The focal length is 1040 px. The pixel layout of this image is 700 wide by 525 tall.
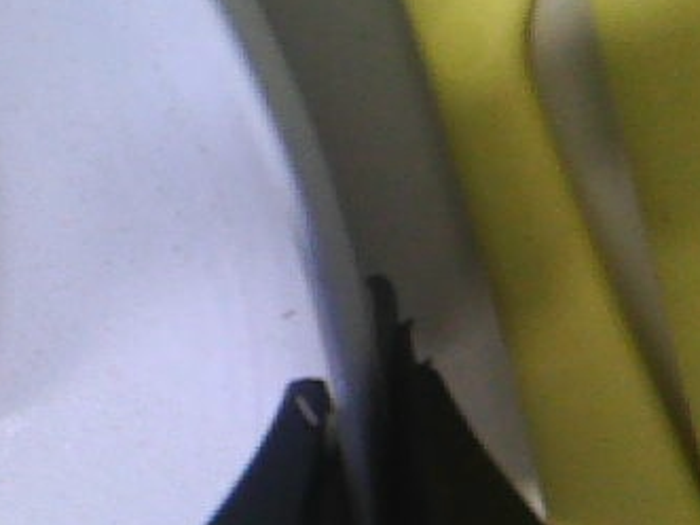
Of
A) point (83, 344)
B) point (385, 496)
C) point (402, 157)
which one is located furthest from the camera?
point (83, 344)

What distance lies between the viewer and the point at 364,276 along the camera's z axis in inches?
5.48

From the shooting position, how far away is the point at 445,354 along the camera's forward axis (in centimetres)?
13.6

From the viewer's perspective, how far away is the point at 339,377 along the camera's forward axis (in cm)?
11.5

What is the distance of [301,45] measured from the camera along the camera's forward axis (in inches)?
5.34

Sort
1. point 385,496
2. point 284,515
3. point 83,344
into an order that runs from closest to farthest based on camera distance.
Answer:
point 284,515 < point 385,496 < point 83,344

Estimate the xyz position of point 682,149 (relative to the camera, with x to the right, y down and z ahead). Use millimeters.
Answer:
(35, -12, 111)

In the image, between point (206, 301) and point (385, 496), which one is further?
point (206, 301)

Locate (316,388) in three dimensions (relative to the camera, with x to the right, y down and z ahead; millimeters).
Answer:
(-4, 13, 110)

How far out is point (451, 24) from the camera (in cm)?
12.1

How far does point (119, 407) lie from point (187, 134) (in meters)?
0.044

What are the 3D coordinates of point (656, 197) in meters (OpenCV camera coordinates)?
(0.033, -0.007, 0.114)

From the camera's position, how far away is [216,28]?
0.415ft

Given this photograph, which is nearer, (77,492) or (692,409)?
(692,409)

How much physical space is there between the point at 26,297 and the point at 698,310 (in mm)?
96

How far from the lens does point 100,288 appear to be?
0.489ft

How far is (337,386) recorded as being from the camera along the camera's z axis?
0.112m

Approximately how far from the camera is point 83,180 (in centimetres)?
14.5

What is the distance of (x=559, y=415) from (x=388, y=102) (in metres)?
0.043

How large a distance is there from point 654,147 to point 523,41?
1.9cm

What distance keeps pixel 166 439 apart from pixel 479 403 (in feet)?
0.150

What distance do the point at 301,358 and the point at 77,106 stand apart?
0.152ft

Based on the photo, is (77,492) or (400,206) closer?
(400,206)
